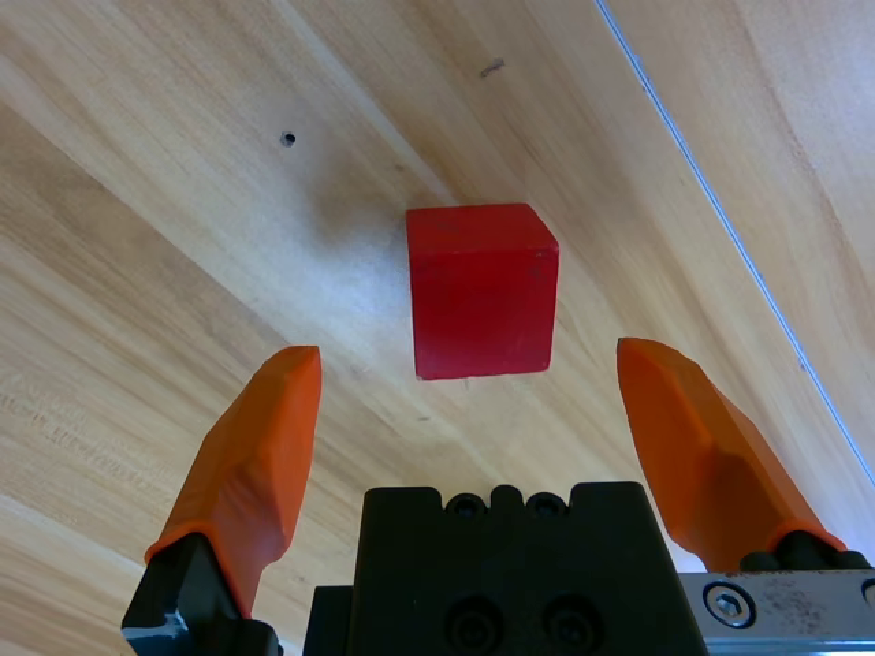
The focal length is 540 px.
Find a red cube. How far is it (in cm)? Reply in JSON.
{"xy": [481, 287], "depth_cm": 14.4}
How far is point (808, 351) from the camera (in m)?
0.215
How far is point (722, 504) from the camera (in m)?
0.098
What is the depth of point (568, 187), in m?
0.175
